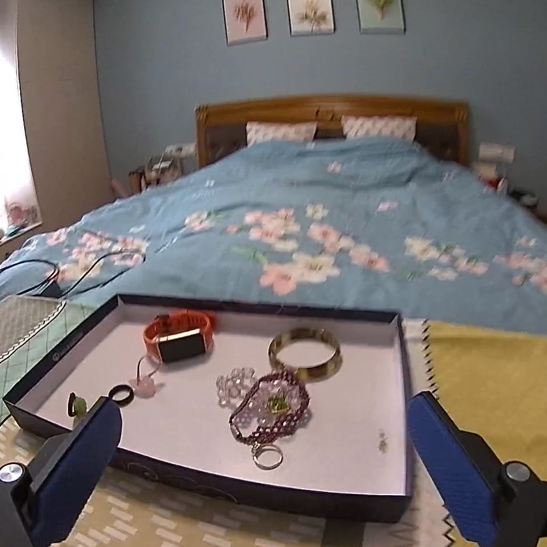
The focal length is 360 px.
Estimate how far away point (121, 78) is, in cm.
231.5
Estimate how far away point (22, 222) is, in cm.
212.9
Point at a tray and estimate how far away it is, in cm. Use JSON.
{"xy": [348, 462], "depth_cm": 20.7}
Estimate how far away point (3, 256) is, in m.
1.87
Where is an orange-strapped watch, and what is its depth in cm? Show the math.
Position in the image: (181, 343)
Edges: (145, 343), (213, 328)
Apparent span = √((213 - 145)² + (343 - 328)²) = 70 px
Real span ≈ 6.4 cm
Distance = focal length · real span / apparent span = 360 · 6.4 / 70 = 32.9 cm
